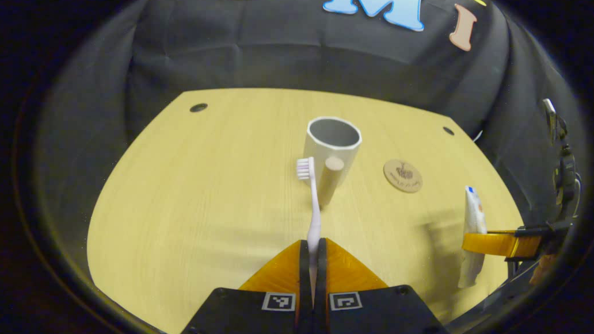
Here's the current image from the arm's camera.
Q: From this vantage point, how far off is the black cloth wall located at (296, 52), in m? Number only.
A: 0.519
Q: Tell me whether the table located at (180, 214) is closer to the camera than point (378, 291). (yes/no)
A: no
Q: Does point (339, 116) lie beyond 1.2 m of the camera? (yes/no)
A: no
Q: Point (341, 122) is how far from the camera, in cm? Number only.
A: 28.5
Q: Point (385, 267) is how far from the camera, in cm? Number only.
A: 20.4
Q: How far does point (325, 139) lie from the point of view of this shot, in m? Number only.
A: 0.312
